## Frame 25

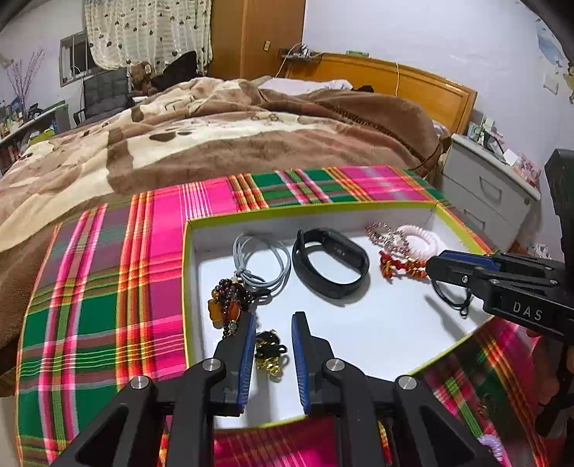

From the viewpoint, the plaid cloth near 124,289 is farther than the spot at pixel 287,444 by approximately 6.5 centimeters.
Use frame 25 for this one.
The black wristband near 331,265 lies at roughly 19.7 centimeters from the camera.
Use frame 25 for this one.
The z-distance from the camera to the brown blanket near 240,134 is 61.7 centimeters.
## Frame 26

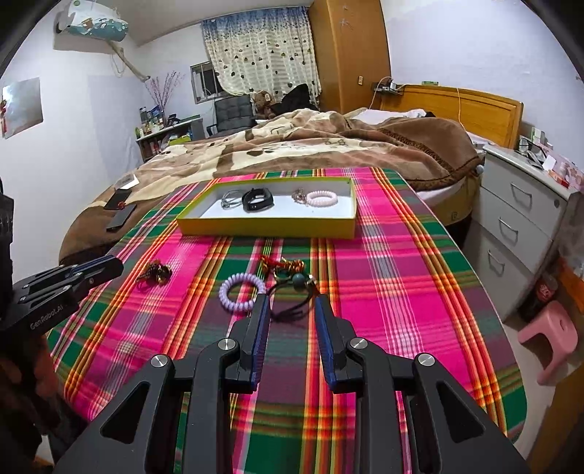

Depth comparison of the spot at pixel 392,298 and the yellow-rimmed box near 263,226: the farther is the yellow-rimmed box near 263,226.
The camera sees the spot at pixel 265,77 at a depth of 213.7 centimeters.
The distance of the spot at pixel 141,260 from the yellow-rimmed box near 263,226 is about 21.3 centimeters.
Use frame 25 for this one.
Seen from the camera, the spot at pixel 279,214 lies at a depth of 20.2 centimeters.
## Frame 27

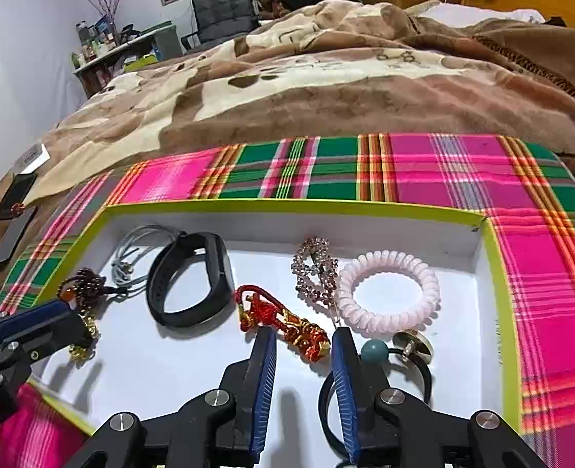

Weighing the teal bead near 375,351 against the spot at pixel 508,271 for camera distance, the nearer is the teal bead near 375,351.
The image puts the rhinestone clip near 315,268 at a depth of 17.8 centimeters.
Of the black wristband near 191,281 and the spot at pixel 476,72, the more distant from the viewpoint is the spot at pixel 476,72.
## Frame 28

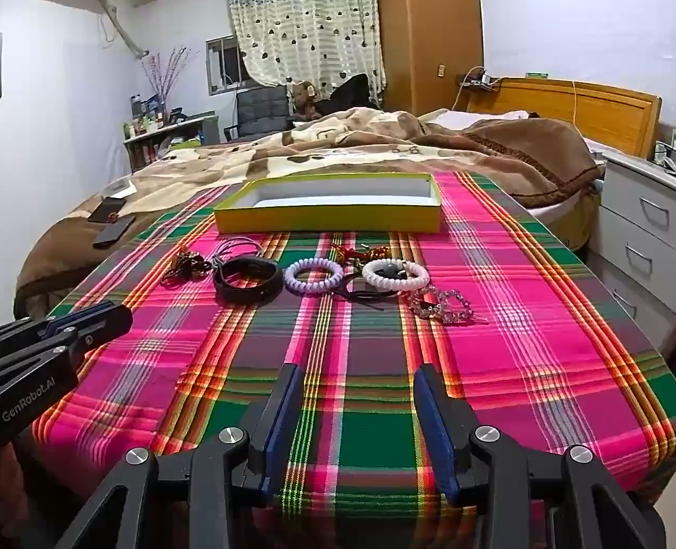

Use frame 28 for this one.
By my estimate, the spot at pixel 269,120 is 247.1 centimeters from the camera.
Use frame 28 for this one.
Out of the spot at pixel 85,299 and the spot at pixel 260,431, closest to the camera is the spot at pixel 260,431.
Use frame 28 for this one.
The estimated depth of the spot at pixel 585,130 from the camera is 100.9 centimeters.
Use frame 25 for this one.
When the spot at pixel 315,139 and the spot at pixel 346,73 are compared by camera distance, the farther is the spot at pixel 346,73.
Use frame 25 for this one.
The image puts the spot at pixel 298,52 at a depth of 147.3 centimeters.
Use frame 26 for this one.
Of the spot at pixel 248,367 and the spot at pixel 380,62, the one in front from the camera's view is the spot at pixel 248,367.
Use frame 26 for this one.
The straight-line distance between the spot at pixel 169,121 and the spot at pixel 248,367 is 292.5 centimeters.
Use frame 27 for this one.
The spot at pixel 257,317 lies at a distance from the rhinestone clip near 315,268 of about 4.5 centimeters.
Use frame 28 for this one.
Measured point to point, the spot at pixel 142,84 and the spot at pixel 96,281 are 294.0 centimeters apart.
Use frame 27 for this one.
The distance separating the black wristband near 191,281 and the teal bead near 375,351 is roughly 12.4 centimeters.
